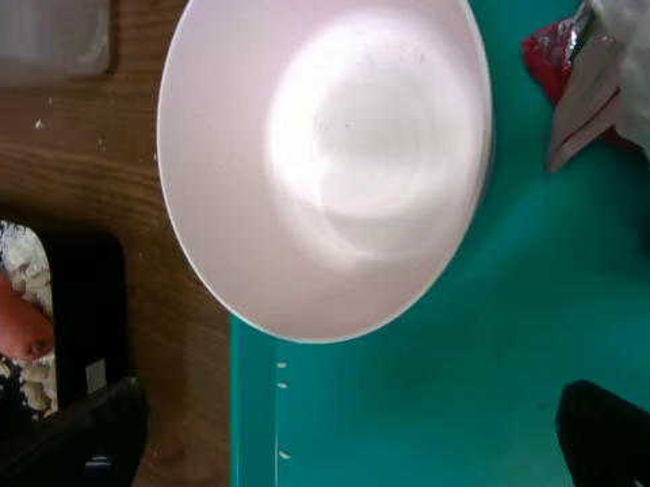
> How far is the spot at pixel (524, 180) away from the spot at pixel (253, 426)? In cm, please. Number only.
15.9
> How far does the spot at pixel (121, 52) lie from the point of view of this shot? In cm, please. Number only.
25.0
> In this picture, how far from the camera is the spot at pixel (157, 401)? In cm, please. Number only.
27.0
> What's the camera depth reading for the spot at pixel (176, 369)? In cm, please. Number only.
25.4
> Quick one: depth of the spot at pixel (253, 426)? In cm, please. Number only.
20.7
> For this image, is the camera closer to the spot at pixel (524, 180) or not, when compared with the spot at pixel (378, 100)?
Yes
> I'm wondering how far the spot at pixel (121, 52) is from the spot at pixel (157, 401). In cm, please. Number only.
20.3
